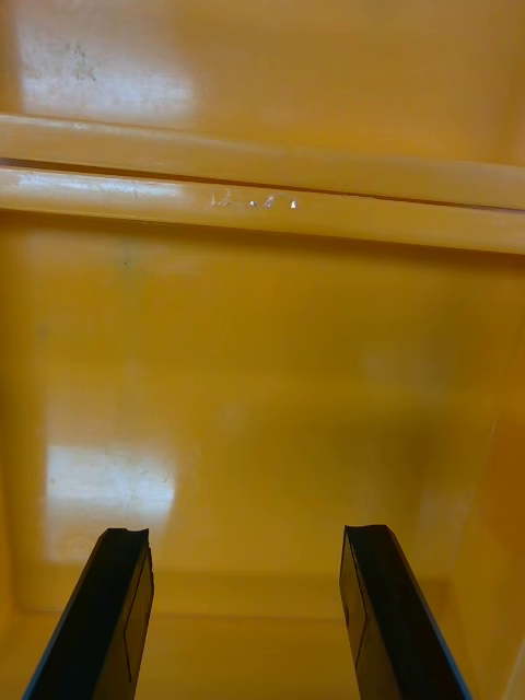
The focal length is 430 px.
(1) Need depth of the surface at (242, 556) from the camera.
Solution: I'd estimate 29 centimetres.
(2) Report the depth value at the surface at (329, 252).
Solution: It's 23 centimetres away.
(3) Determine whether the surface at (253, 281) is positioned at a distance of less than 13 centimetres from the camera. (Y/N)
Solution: N
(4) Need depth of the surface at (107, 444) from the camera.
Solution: 26 centimetres or so.
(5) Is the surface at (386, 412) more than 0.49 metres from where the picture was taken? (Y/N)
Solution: N
